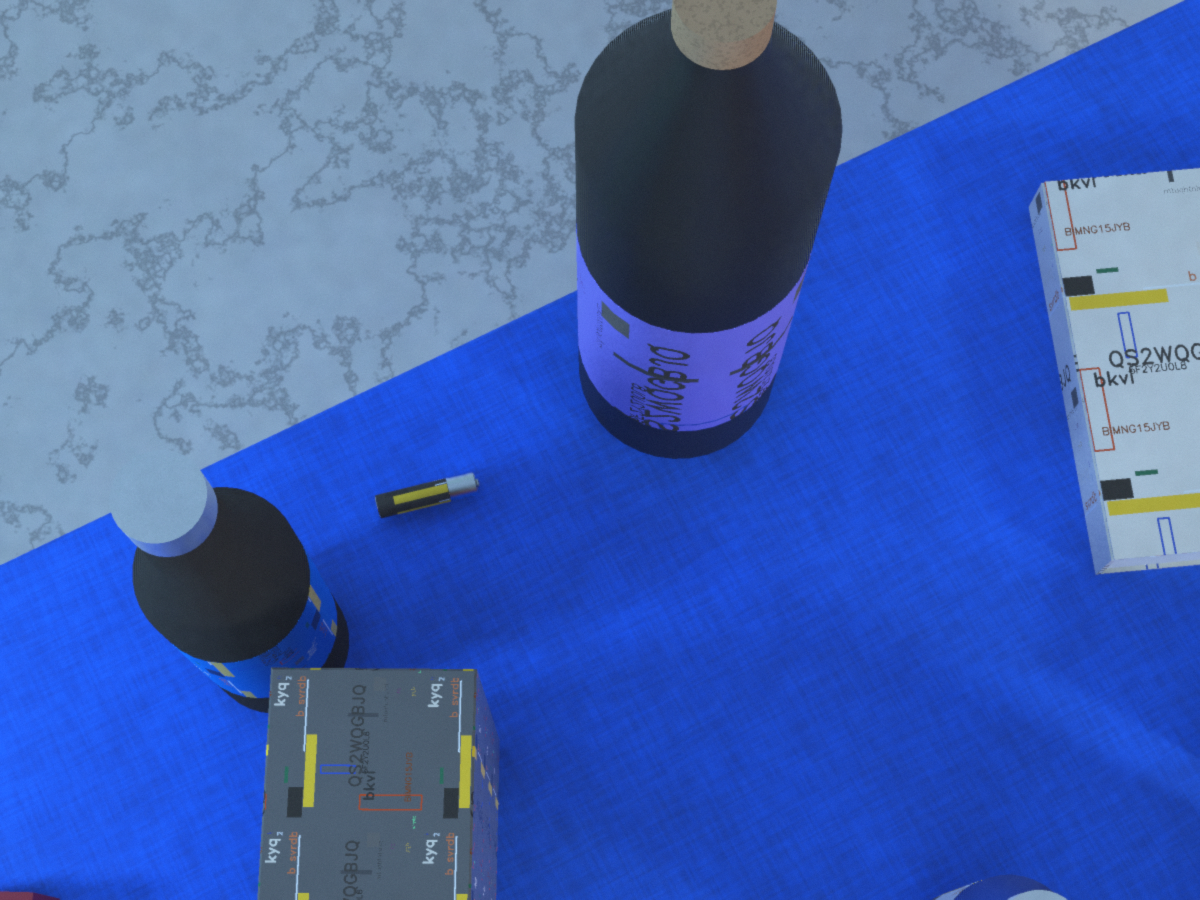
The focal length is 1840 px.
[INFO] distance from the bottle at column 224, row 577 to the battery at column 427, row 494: 19 cm.
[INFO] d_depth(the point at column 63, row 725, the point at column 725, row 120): 22 cm.
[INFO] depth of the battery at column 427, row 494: 80 cm.
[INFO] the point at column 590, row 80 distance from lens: 60 cm.
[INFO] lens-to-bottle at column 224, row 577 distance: 62 cm.
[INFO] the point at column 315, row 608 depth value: 69 cm.
